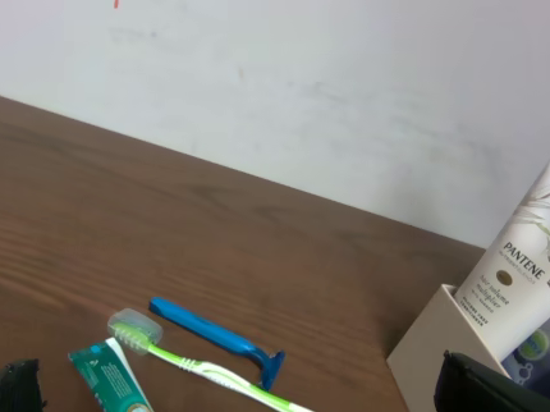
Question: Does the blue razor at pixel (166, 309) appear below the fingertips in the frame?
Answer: No

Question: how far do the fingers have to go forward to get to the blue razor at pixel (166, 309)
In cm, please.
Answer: 19.7 centimetres

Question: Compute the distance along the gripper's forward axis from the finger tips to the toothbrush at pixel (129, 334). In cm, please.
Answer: 16.1 centimetres

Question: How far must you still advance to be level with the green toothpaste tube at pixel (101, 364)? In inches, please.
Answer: 5.2 inches

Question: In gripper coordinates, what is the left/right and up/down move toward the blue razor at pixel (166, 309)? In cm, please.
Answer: 5.0 centimetres left, 12.7 centimetres down

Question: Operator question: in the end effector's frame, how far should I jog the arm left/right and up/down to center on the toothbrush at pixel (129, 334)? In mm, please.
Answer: 71 millimetres left, 123 millimetres down

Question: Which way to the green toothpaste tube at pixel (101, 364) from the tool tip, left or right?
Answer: Left

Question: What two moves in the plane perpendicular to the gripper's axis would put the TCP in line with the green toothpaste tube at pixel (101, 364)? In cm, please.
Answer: 8.3 centimetres left, 12.4 centimetres down

